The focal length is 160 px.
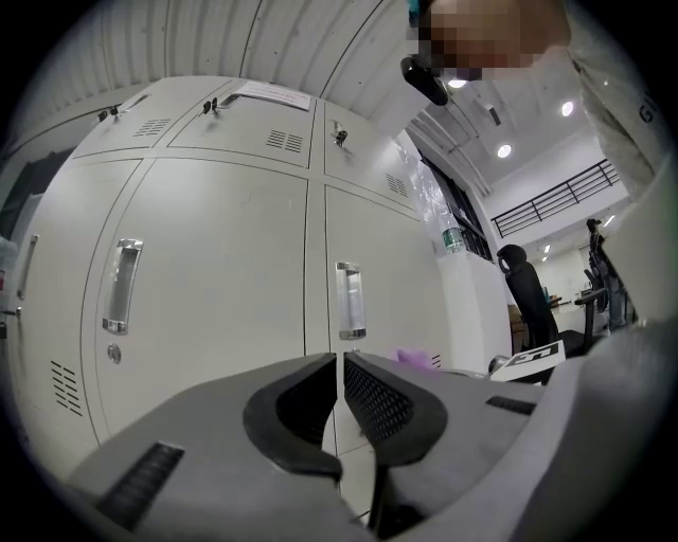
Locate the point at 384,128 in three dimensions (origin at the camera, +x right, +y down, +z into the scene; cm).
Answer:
(39.6, -125.9, 110.2)

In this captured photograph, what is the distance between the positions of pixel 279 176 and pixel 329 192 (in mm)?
90

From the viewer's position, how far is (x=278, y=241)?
19.7 centimetres

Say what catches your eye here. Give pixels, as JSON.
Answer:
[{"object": "black office chair", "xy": [525, 302]}]

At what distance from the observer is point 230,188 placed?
0.606ft

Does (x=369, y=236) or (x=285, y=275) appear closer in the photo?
(x=285, y=275)

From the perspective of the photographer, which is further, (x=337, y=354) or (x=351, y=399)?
(x=337, y=354)

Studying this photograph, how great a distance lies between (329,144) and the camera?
1.036 ft

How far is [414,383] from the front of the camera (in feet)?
0.196

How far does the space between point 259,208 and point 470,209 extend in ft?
17.792

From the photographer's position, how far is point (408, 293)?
0.282m

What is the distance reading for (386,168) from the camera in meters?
0.393

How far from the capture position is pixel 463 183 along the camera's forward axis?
3.689 m

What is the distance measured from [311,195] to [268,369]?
0.809 ft

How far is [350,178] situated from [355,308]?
0.260 metres

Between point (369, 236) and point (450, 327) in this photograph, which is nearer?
point (369, 236)

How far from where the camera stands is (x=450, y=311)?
0.346m

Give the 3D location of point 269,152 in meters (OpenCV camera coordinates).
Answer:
(-0.122, -0.210, 0.232)
